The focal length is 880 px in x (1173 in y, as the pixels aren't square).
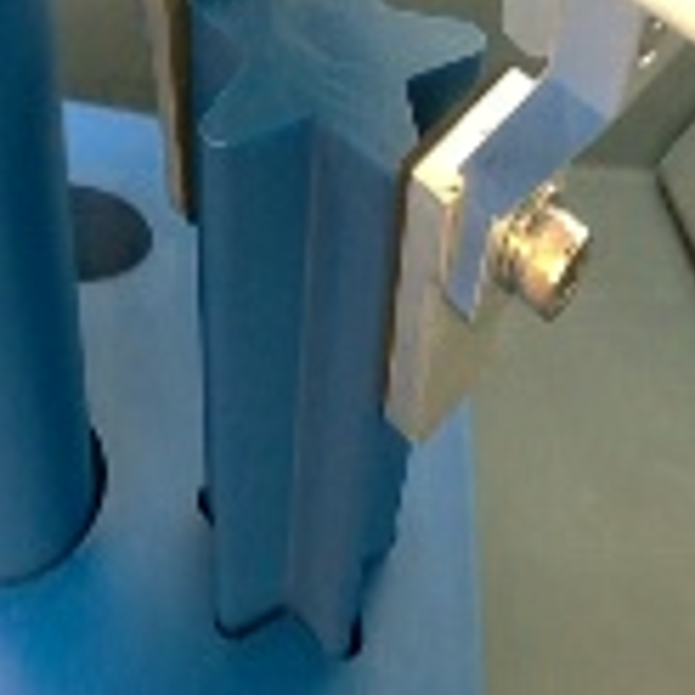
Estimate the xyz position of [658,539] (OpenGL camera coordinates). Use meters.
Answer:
(0.097, -0.046, -0.281)

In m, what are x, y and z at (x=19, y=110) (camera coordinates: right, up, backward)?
(-0.051, 0.028, -0.136)

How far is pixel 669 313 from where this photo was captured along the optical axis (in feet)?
1.119

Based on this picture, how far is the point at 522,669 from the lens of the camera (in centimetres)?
24.8

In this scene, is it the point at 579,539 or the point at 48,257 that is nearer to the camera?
the point at 48,257

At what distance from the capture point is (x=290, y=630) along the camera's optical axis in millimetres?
183

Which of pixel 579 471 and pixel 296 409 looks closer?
pixel 296 409

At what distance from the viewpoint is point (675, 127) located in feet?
1.249

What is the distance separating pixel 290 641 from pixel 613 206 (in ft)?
0.794

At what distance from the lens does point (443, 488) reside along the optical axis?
21.3 centimetres

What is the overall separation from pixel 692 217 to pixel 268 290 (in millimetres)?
278

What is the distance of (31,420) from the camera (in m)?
0.163

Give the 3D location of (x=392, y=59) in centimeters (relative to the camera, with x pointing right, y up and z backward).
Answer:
(0.6, 2.9, -12.3)

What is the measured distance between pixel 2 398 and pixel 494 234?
9.6 centimetres

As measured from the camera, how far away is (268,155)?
4.56 inches

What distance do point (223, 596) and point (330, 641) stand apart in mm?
22

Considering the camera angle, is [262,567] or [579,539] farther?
[579,539]

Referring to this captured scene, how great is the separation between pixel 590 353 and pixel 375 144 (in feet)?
0.742

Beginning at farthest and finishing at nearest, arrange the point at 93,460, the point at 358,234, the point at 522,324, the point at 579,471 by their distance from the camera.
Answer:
the point at 522,324 → the point at 579,471 → the point at 93,460 → the point at 358,234

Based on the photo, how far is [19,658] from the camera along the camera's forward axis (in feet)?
0.559

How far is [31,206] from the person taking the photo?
0.146 metres

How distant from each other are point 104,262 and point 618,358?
182mm

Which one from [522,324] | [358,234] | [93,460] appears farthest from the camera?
[522,324]
